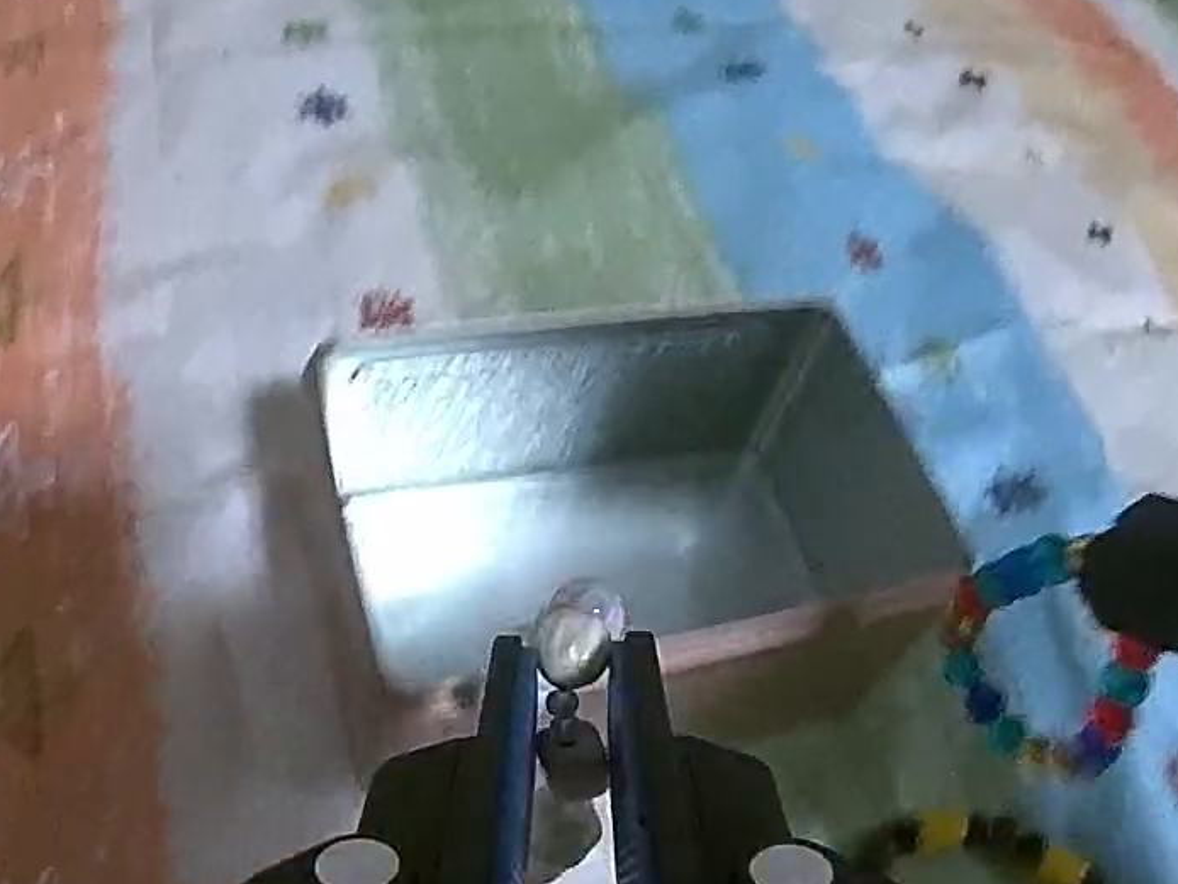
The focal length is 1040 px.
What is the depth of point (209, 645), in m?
0.253
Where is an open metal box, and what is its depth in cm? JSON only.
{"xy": [603, 470], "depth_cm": 31.0}
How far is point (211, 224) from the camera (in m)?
0.343
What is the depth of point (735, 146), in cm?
42.4
